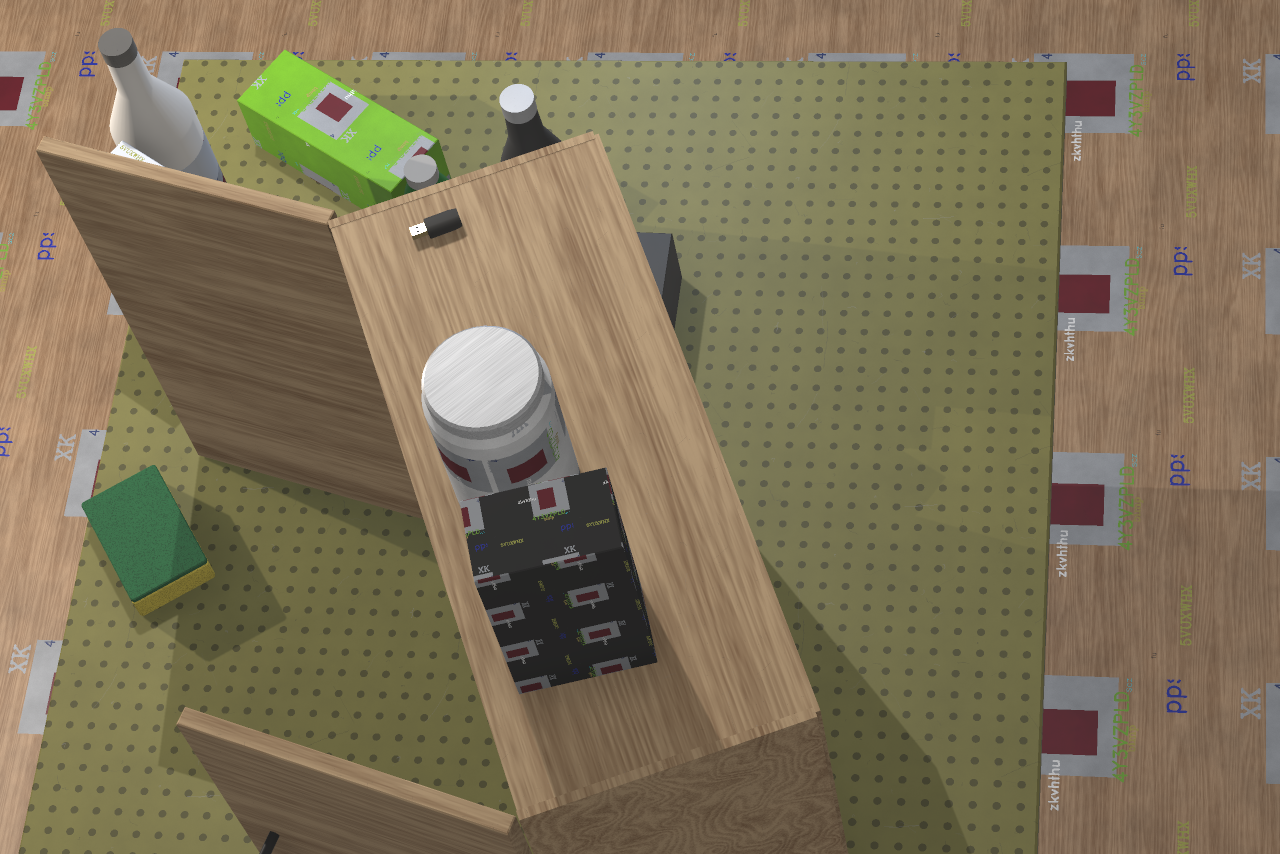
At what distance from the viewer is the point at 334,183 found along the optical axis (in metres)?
2.836

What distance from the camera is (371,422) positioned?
2.526m

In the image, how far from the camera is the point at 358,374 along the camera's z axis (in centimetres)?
245.2

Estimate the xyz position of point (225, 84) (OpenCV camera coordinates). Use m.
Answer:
(-0.401, -0.331, 2.936)

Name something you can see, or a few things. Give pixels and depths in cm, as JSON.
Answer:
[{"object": "sponge", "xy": [148, 540], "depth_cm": 265.8}, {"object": "box", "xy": [333, 132], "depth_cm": 279.8}]

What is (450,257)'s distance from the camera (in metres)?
2.214

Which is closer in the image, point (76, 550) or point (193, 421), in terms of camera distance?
point (193, 421)

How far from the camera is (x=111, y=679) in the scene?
8.641ft

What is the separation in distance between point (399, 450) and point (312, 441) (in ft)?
0.310

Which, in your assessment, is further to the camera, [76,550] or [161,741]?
[76,550]

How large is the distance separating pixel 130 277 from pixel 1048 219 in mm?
834

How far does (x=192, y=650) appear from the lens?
8.653 feet

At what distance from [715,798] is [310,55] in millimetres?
1990

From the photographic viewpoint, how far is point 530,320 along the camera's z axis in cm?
217.8

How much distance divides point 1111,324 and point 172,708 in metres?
1.351

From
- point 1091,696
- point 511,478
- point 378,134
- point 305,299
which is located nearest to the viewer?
point 511,478

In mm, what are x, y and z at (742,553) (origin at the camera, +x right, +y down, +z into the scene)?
(70, 86, 2064)

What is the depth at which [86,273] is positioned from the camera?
12.238 feet
